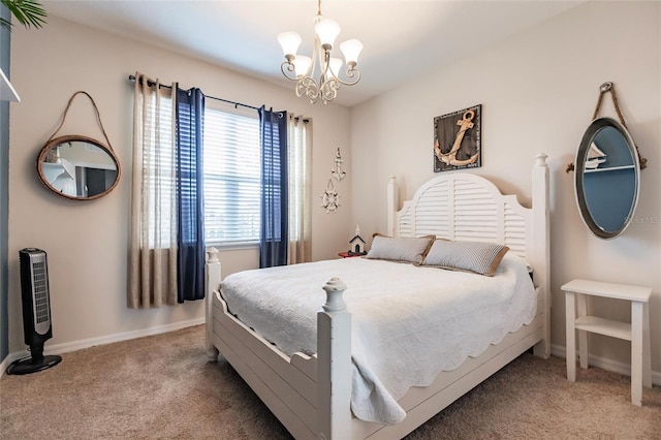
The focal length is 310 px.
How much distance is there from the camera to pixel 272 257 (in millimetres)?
3502

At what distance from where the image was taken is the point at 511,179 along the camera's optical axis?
2.74m

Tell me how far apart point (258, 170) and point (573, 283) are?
3.02 metres

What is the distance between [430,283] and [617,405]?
1219mm

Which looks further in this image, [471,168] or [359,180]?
[359,180]

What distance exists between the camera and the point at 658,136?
202 cm

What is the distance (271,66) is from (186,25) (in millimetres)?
882

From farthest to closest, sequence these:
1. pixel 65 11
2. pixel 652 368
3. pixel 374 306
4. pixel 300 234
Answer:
1. pixel 300 234
2. pixel 65 11
3. pixel 652 368
4. pixel 374 306

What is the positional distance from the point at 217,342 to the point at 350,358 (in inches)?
56.6

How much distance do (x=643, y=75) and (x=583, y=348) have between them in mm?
1904

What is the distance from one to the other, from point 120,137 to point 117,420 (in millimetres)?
2219

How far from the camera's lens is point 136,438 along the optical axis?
4.98ft

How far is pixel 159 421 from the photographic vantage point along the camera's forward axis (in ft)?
5.36

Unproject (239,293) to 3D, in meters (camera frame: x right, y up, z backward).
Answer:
(-0.59, -0.47, -1.99)

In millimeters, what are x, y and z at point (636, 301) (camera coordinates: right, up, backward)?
(1752, -464, -1775)

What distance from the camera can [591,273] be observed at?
2.28 metres

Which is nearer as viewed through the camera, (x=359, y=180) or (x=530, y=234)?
(x=530, y=234)

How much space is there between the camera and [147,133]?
2797 mm

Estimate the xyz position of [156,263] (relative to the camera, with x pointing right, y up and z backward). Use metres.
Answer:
(-1.58, -0.40, -2.81)

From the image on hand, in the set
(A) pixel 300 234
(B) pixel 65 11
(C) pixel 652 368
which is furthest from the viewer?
(A) pixel 300 234

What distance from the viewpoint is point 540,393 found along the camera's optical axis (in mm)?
1896

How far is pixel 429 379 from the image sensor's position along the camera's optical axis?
4.80 feet

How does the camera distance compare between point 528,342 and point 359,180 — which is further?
point 359,180
